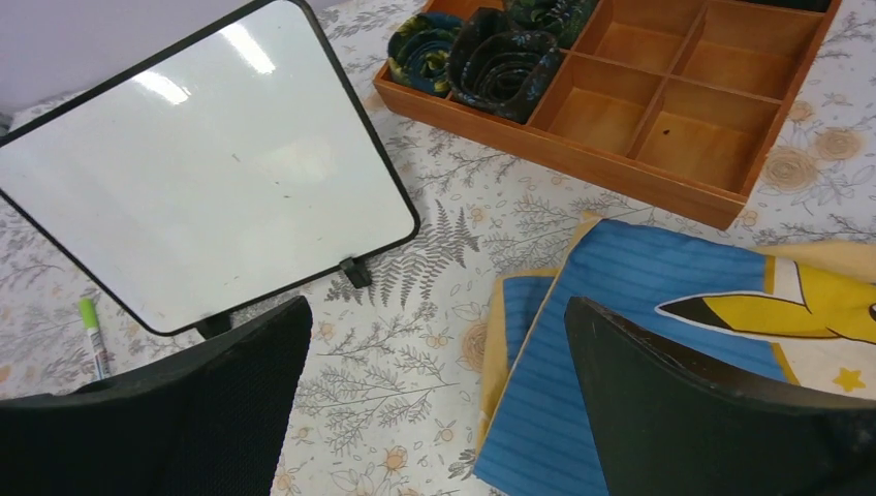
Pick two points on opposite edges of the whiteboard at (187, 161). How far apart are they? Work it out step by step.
Actual span ≈ 20.9 cm
Edges: (138, 66), (258, 298)
Span in pixels = sqrt((258 - 138)^2 + (298 - 66)^2) = 261 px
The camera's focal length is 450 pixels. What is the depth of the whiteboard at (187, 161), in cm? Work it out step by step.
Distance from the camera = focal length * actual span / span in pixels = 450 * 20.9 / 261 = 36.0 cm
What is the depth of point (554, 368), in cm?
32.7
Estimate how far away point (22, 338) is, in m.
0.534
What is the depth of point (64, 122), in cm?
32.7
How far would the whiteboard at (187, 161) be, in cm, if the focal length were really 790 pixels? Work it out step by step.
Distance from the camera = focal length * actual span / span in pixels = 790 * 20.9 / 261 = 63.3 cm
